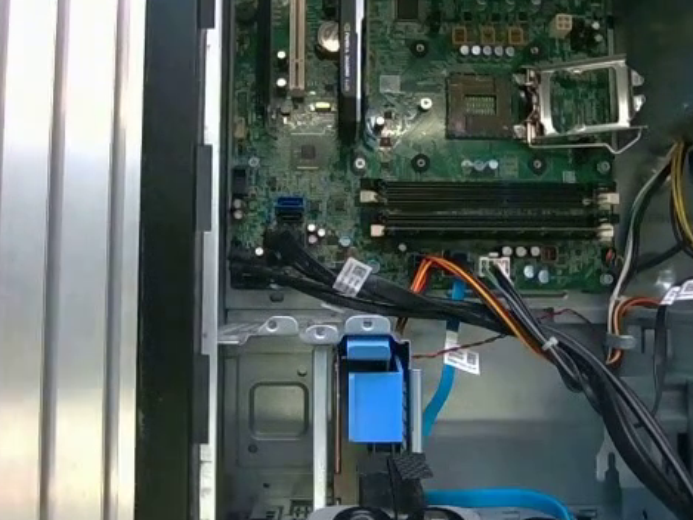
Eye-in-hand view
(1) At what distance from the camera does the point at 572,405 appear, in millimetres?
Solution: ~383 millimetres
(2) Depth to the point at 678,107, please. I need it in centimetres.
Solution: ~31.5 centimetres
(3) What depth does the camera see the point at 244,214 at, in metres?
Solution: ~0.362 metres
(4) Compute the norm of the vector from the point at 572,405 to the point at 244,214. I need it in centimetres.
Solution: ~24.6 centimetres
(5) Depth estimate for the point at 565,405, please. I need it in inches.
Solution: ~15.1 inches
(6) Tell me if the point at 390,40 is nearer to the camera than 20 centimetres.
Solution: no
